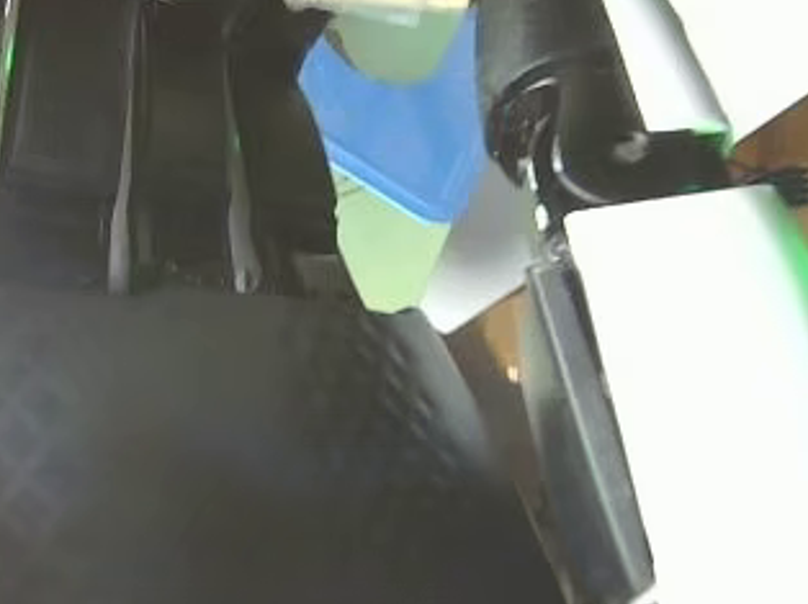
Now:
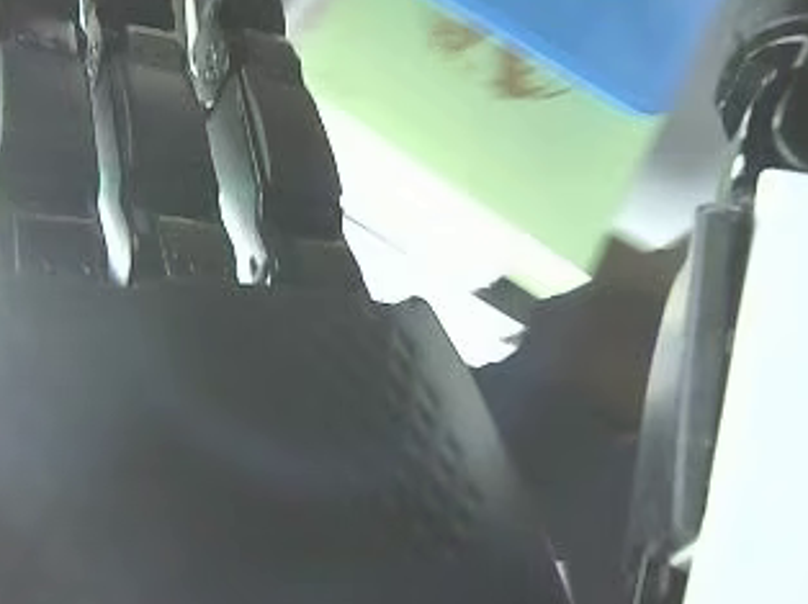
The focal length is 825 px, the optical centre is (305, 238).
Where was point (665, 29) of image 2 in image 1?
[451, 131]
